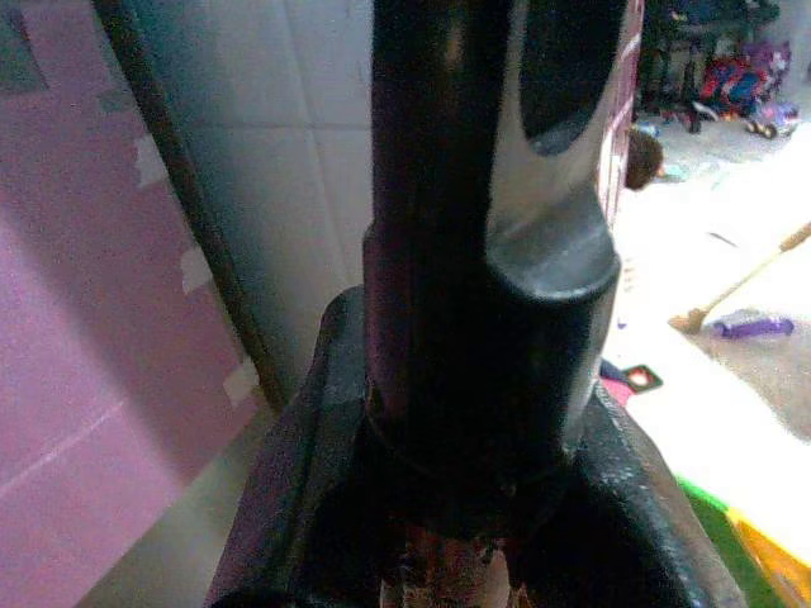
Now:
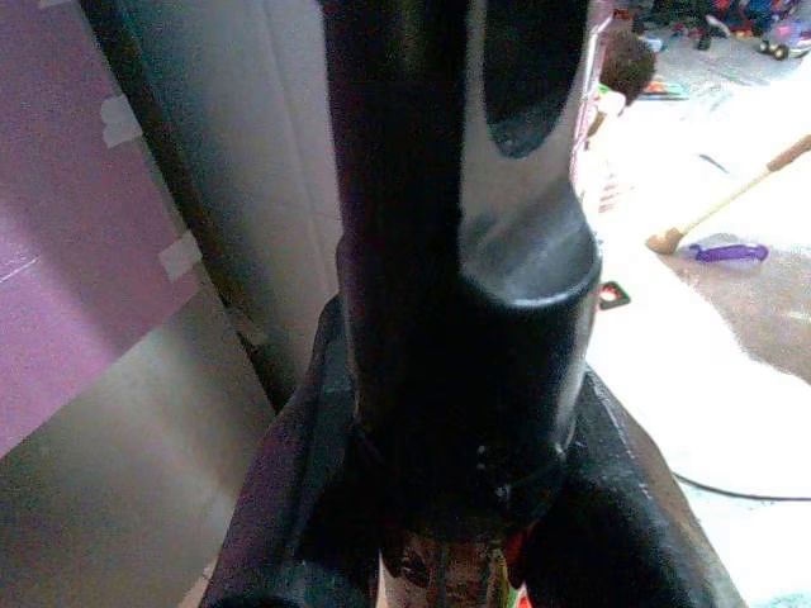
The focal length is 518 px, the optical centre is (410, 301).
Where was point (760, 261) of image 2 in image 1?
[787, 334]
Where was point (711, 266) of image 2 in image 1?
[738, 342]
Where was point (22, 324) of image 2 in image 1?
[107, 467]
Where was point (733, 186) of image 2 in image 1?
[748, 263]
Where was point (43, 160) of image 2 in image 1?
[133, 314]
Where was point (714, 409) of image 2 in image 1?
[767, 495]
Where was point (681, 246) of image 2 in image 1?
[705, 324]
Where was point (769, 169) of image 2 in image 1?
[782, 249]
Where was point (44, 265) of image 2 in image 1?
[129, 404]
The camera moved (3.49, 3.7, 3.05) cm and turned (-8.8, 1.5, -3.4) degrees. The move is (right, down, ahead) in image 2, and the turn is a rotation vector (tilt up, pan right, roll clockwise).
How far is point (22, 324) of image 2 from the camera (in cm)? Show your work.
In image 1: (107, 467)
Lens distortion: small
With the camera's turn undone = (107, 467) rotated by (8.8, -1.5, 3.4) degrees = (92, 367)
Parallax in x = 92 - 22 = 70 px
Pixels from centre = 92 - 410 = -318 px
Depth = (focal length * move right - pixels from centre * move ahead) / parallax = (518 * 3.49 - (-318) * 3.05) / 70 = (1807.82 - (-969.9)) / 70 = 2777.72 / 70 = 39.7 cm
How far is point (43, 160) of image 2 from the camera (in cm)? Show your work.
In image 1: (133, 314)
Lens distortion: small
With the camera's turn undone = (133, 314) rotated by (8.8, -1.5, 3.4) degrees = (114, 216)
Parallax in x = 114 - 43 = 71 px
Pixels from centre = 114 - 410 = -296 px
Depth = (focal length * move right - pixels from centre * move ahead) / parallax = (518 * 3.49 - (-296) * 3.05) / 71 = (1807.82 - (-902.8)) / 71 = 2710.62 / 71 = 38.2 cm
